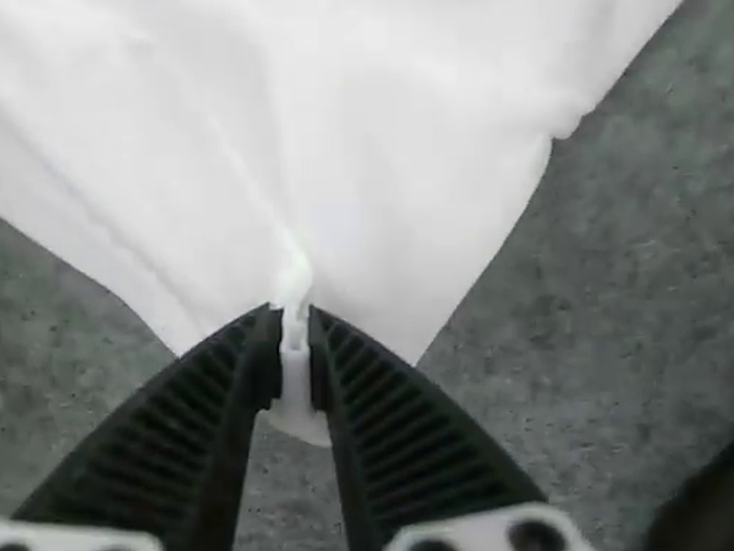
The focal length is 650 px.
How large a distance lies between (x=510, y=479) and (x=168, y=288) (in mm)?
106

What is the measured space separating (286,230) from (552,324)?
0.08m

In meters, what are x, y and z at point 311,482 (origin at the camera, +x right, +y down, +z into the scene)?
(-0.017, 0.064, 0.208)

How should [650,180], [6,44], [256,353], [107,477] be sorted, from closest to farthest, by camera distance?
[107,477], [256,353], [6,44], [650,180]

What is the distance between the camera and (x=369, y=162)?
0.15m

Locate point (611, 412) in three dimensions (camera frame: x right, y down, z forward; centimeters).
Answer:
(7.0, 3.9, 19.7)

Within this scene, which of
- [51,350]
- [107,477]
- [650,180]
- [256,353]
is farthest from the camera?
[51,350]

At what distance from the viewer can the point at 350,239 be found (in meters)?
0.16

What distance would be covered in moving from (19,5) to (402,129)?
3.47 inches

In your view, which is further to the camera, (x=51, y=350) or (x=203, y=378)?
(x=51, y=350)

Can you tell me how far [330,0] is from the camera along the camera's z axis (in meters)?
0.14

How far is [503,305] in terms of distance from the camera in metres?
0.18

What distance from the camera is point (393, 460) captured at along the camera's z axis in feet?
0.30

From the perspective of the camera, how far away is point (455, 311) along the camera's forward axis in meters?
0.18

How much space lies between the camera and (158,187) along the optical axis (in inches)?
6.11

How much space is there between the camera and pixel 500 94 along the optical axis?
0.15m

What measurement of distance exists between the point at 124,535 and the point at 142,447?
0.68 inches

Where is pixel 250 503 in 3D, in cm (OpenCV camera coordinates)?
(-3.7, 7.2, 21.2)

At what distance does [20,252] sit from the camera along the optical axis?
0.17 meters

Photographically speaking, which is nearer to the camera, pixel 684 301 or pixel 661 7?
pixel 661 7

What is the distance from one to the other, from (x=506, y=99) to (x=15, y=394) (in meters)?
0.16

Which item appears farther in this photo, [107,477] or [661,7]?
[661,7]

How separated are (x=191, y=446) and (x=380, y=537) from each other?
0.03m
